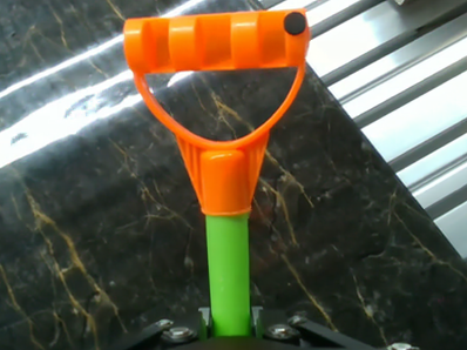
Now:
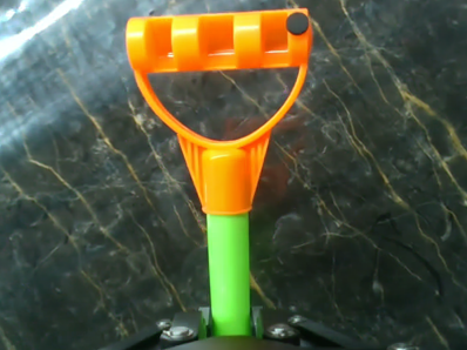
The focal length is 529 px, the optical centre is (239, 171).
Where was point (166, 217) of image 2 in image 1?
[2, 202]
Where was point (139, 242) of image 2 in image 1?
out of view
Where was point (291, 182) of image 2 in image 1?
[119, 172]
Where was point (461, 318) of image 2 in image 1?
[258, 287]
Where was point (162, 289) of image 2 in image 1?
out of view
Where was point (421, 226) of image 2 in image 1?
hidden
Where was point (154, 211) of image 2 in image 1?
out of view
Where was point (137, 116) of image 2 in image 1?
out of view
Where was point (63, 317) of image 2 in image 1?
out of view
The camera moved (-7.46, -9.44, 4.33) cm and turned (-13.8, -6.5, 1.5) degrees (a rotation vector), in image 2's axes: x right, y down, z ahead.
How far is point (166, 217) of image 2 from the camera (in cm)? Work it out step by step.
In image 1: (2, 202)
Lens distortion: small
With the camera's turn undone = (2, 202) rotated by (13.8, 6.5, -1.5) degrees = (68, 80)
Disparity in y = 80 - 217 = -137 px
Pixels from centre = 80 - 171 = -91 px
Depth = (focal length * move down - pixels from centre * move ahead) / disparity = (529 * (-9.44) - (-91) * 4.33) / (-137) = (-4993.76 - (-394.03)) / (-137) = -4599.73 / (-137) = 33.6 cm
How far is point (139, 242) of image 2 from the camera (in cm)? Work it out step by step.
In image 1: out of view, so can't triangulate
Depth by eye ~ 33.5 cm
